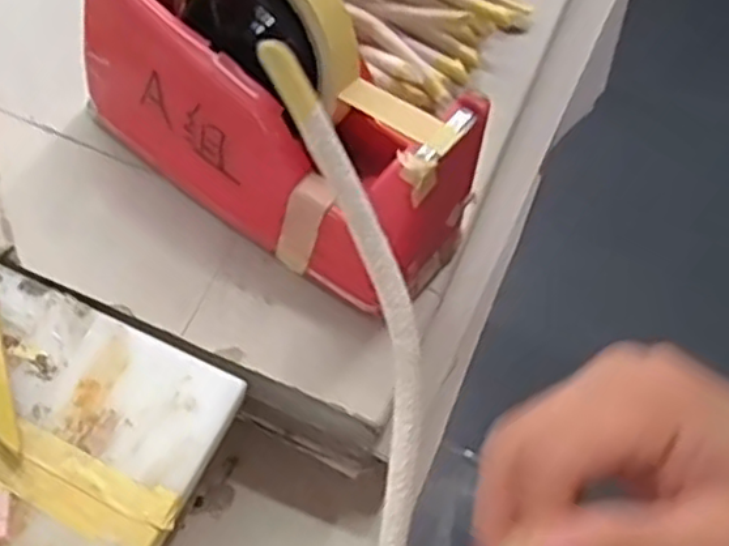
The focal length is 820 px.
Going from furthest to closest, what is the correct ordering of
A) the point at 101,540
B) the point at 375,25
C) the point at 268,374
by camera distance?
1. the point at 375,25
2. the point at 268,374
3. the point at 101,540

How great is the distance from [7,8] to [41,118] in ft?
0.295

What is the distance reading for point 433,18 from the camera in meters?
0.485

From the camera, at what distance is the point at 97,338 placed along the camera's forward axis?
0.372m

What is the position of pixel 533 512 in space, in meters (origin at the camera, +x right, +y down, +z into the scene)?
(0.053, 0.076, 0.265)

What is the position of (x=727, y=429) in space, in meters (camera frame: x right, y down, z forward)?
(0.114, 0.051, 0.280)

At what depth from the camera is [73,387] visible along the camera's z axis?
1.168 feet

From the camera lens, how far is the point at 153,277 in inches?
15.52

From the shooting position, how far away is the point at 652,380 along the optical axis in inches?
11.02

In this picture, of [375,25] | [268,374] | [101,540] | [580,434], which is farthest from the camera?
[375,25]

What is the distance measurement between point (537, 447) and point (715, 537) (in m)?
0.055

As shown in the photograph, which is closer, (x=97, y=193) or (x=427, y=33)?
(x=97, y=193)

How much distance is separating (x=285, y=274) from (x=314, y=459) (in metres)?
0.097

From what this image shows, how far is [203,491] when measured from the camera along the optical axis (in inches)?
15.80

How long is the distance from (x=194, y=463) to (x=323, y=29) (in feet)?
0.627

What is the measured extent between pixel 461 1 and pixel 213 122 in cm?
18.5

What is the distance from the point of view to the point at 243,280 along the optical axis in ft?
1.320

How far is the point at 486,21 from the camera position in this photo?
50.2 cm

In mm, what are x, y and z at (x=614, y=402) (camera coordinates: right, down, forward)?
(78, 42, 274)

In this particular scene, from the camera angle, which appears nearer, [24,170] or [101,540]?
[101,540]

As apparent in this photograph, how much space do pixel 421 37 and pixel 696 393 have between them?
10.83 inches

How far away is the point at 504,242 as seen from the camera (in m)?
0.561

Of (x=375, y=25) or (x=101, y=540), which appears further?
(x=375, y=25)
